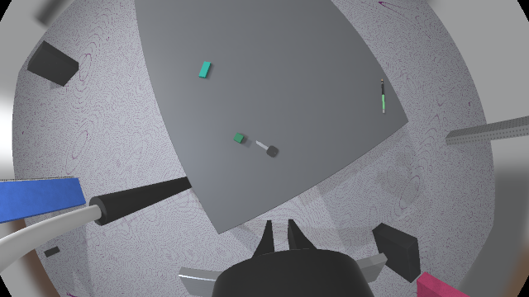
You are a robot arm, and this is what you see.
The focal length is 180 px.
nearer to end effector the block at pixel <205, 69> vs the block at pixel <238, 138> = The block at pixel <238, 138>.
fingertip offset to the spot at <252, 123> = 0.032 m to the left, then 0.029 m up, then 0.323 m forward.
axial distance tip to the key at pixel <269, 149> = 0.302 m.
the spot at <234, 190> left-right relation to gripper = Left.
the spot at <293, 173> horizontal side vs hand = Right.
